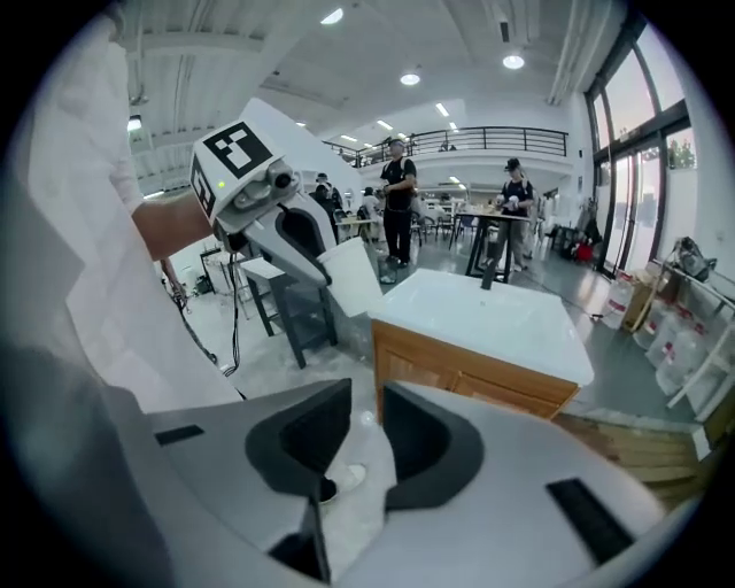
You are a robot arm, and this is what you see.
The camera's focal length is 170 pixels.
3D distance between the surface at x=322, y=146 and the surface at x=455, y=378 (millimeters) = 5361
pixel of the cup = x=348, y=276
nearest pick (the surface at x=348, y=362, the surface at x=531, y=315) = surface at x=531, y=315
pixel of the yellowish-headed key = not in this picture
